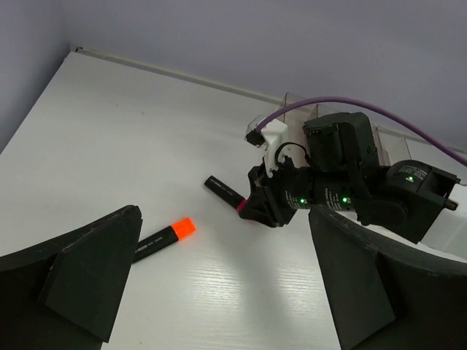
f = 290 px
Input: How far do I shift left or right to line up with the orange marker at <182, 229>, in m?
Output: Left: 0.074 m.
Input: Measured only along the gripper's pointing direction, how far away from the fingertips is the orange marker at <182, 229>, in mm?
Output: 132 mm.
